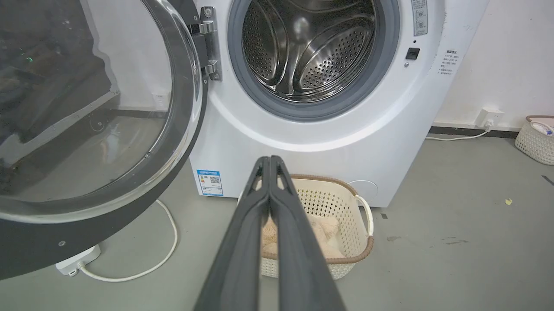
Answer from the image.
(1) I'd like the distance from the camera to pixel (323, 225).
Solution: 0.56 m
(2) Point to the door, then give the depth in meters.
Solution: (87, 233), 0.30 m
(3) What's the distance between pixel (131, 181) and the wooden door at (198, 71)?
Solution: no wooden door in view
